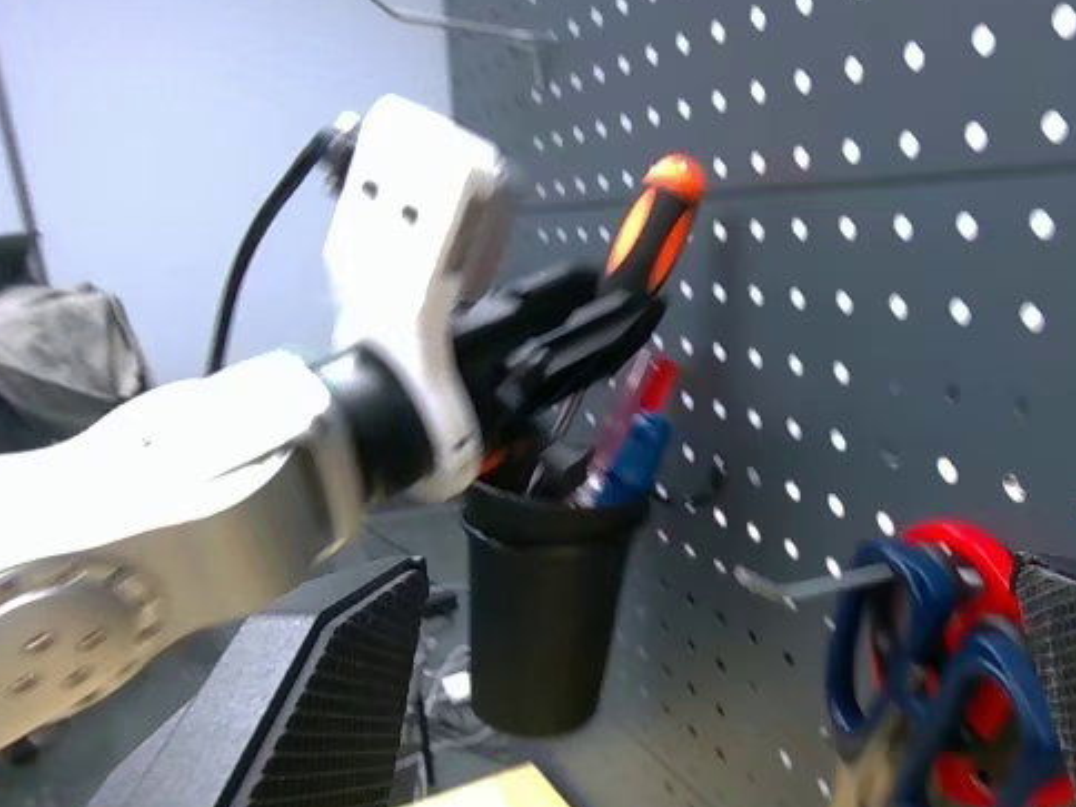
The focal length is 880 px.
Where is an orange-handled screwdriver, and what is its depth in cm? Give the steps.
Pixel: (652, 234)
Edges: (628, 216), (684, 244)
Span in the image = √((684 - 628)² + (244 - 216)²) = 63 px
Actual span ≈ 2.2 cm
Depth = focal length × actual span / span in the image = 880 × 2.2 / 63 = 30.7 cm
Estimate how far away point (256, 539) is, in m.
0.231
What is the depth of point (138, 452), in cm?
22.7
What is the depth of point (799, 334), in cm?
30.7
